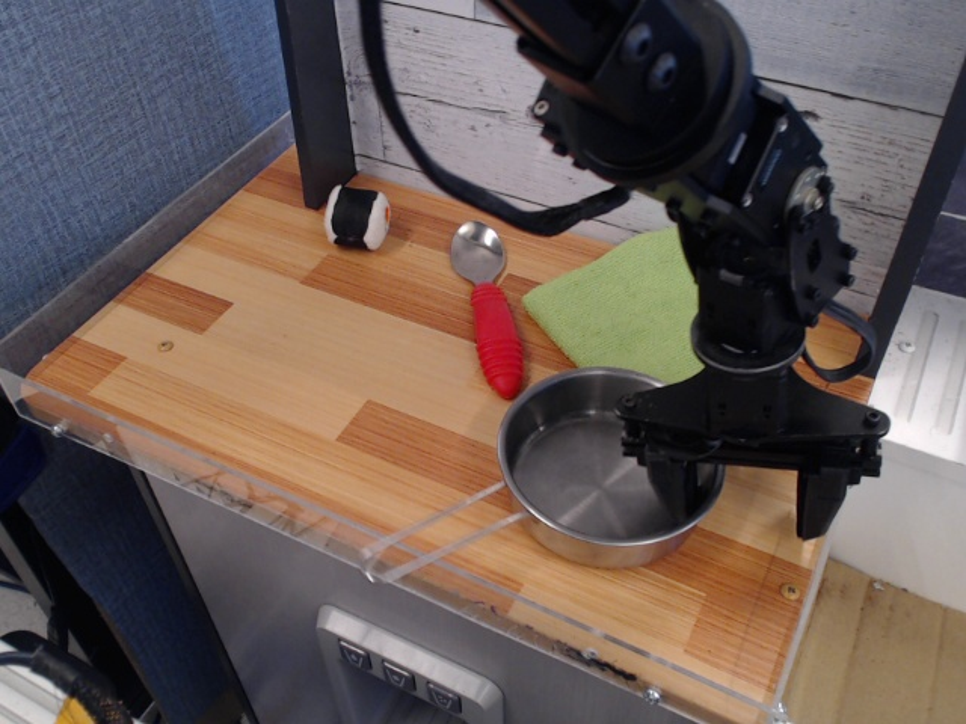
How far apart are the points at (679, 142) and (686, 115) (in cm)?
0.7
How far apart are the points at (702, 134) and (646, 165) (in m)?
0.015
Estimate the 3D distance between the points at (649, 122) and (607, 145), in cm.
1.7
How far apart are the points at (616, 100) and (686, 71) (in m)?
0.023
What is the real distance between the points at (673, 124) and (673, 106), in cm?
0.5
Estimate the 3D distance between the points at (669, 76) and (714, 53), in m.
0.016
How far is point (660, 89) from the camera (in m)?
0.204
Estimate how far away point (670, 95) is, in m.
0.208
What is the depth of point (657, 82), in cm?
20.2
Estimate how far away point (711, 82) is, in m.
0.212
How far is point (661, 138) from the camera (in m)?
0.215
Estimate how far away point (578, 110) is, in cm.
22.8
